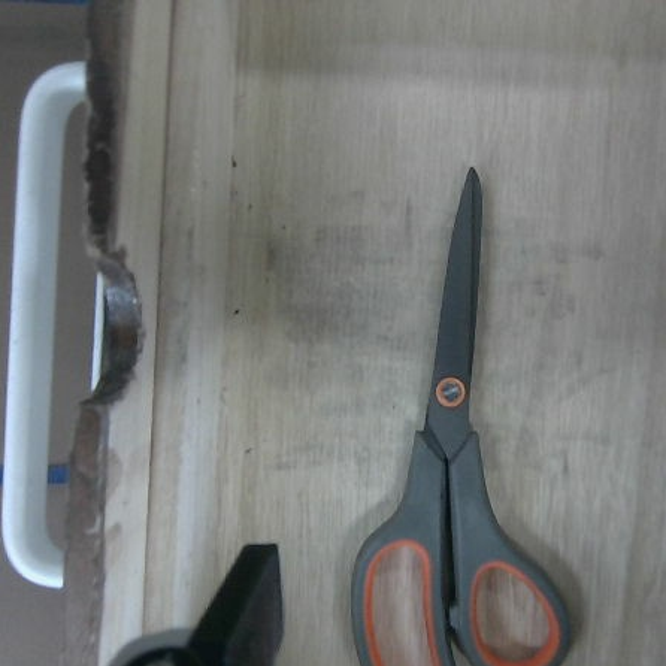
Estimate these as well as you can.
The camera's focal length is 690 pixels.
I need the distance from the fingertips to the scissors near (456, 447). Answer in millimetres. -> 83
